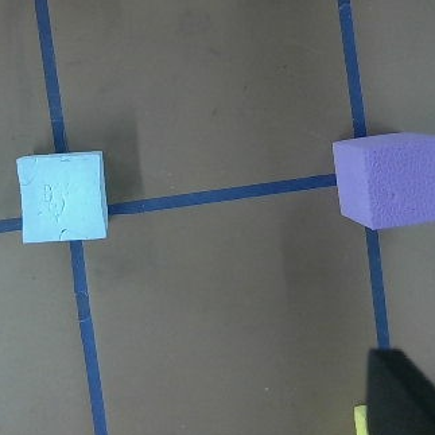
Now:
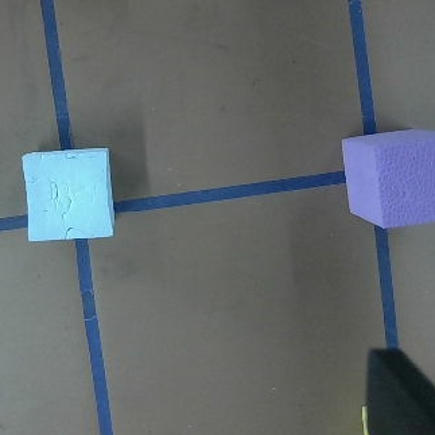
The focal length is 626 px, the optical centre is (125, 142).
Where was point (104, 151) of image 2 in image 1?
[97, 154]
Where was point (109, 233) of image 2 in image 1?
[103, 235]
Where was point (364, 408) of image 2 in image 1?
[359, 408]
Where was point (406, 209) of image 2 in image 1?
[394, 210]
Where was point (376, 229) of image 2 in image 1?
[366, 231]
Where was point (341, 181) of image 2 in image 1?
[332, 183]
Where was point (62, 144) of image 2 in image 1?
[56, 147]
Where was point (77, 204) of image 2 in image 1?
[71, 206]
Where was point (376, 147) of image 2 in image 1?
[365, 150]
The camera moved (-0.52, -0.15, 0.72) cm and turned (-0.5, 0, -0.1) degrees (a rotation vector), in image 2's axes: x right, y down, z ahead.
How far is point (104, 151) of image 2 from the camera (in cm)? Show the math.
In image 1: (97, 154)
Lens distortion: small
Without the rotation = (97, 154) rotated by (0.5, 0, 0.1) degrees = (97, 148)
Disparity in x = 97 - 104 = -7 px, too small to triangulate
Depth by eye ≈ 43.3 cm
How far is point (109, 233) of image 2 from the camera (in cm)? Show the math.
In image 1: (103, 235)
Lens distortion: small
Without the rotation = (103, 235) rotated by (0.5, 0, 0.1) degrees = (103, 229)
Disparity in x = 103 - 109 = -6 px, too small to triangulate
Depth by eye ≈ 43.0 cm
